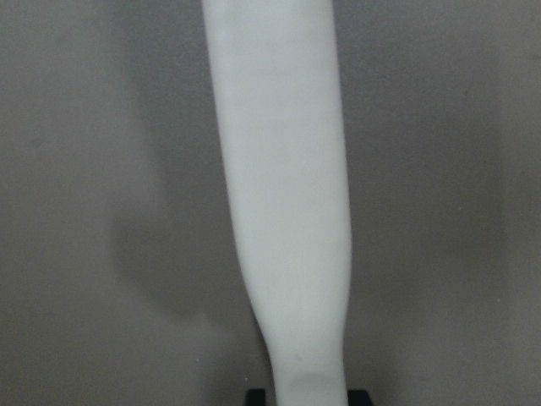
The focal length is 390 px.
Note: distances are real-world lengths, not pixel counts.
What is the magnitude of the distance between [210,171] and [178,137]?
2.1cm

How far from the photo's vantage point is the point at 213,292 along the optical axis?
0.618ft

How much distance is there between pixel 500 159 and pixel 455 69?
0.05m

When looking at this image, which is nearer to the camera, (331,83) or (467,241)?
(331,83)

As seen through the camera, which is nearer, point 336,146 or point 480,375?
point 336,146

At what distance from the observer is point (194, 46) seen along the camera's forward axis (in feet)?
0.57

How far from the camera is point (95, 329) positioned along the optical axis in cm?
19.2

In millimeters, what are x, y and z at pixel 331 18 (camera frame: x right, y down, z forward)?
(23, -71, 150)

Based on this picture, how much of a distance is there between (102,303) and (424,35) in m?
0.19

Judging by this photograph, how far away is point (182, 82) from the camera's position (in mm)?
177

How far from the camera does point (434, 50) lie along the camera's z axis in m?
0.17

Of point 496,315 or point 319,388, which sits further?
point 496,315

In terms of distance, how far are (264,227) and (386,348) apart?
9.2 centimetres

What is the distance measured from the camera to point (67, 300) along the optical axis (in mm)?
190

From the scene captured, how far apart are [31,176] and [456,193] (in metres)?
0.20

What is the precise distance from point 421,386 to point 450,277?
2.23 inches

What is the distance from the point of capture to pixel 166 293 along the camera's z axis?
18.9 centimetres

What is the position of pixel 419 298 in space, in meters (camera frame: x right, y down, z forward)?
(0.071, 0.046, 0.187)

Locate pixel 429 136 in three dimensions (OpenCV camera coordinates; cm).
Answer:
(7.2, -3.0, 17.8)

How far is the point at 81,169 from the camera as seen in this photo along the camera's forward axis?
0.18m

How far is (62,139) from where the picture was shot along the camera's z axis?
0.593ft
